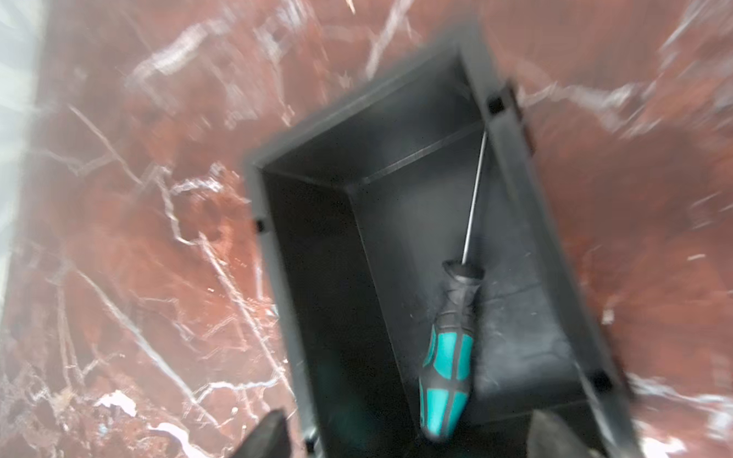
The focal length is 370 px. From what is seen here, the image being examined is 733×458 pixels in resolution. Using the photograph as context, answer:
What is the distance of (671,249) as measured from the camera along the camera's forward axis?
0.516 feet

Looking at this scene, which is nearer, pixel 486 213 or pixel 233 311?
pixel 486 213

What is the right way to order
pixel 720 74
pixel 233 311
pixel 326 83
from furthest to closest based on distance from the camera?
pixel 233 311, pixel 326 83, pixel 720 74

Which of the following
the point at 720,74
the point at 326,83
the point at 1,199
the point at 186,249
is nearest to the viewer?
the point at 720,74

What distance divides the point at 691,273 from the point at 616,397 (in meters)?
0.092

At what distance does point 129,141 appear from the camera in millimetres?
355

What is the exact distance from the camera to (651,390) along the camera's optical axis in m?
0.160

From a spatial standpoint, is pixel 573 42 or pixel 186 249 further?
pixel 186 249

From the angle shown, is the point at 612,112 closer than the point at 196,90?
Yes

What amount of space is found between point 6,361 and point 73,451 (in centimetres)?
14.3

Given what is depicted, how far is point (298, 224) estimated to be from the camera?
18.8 centimetres

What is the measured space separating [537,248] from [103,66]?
430 millimetres

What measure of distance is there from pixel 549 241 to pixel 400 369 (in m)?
0.135

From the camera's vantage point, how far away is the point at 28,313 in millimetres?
421

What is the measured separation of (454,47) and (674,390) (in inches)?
6.76

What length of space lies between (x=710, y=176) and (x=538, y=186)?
4.10 inches

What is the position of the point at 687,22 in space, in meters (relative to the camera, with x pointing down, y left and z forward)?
(-0.091, -0.151, 0.155)

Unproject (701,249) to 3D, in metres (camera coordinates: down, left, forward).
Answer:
(0.009, -0.151, 0.152)

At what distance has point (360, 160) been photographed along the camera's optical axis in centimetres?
20.1

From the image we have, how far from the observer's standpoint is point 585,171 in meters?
0.176

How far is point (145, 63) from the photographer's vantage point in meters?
0.349

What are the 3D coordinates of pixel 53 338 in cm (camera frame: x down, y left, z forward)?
(9.9, 30.1, 39.8)

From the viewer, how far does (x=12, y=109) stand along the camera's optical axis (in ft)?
1.607
